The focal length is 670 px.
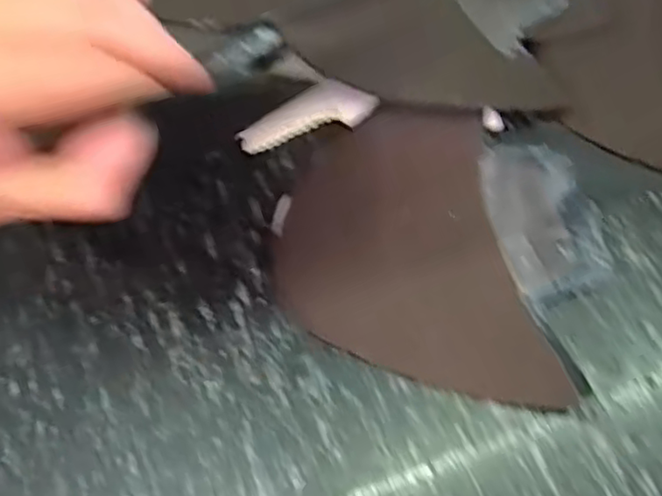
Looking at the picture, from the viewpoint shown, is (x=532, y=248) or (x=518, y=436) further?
(x=532, y=248)

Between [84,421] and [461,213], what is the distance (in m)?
0.20

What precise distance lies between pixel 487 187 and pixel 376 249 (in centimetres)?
6.5

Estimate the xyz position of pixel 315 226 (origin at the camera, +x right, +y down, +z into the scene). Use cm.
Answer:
(-0.8, -1.1, 33.4)

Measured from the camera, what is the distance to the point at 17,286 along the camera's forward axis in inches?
12.65

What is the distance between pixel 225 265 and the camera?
0.33 metres

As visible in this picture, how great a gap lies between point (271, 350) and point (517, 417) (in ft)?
0.37

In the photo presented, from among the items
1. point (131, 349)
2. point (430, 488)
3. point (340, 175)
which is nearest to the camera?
point (430, 488)

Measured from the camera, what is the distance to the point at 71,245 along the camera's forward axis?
0.33 metres

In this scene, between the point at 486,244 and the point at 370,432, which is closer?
the point at 370,432

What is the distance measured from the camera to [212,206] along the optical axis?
34.4 cm

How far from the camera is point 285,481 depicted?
28.0 centimetres

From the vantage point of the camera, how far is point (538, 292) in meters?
0.32

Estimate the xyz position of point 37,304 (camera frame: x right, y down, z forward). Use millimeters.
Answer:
(-139, 27, 317)

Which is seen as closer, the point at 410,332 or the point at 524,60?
the point at 410,332

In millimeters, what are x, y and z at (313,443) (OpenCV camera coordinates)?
(-7, 83, 287)

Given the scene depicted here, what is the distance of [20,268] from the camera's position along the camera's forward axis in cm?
32.4

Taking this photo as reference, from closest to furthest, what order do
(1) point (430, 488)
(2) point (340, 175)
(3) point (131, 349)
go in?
(1) point (430, 488)
(3) point (131, 349)
(2) point (340, 175)

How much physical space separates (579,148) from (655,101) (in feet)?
0.15

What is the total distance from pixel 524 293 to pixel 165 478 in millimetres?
181

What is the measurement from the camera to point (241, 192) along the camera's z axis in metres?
0.35

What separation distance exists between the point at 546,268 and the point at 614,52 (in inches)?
5.28

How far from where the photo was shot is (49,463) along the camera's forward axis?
0.28 metres
